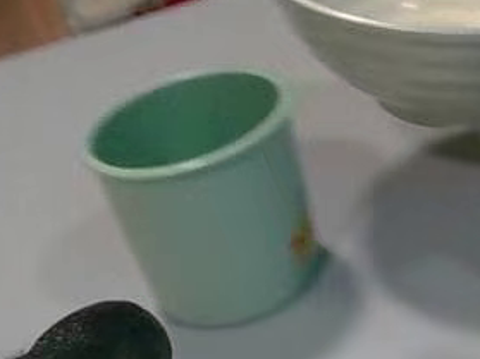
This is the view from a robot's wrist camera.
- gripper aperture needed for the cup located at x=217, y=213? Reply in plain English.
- From the image, the width of the cup located at x=217, y=213 is estimated at 7.1 centimeters.
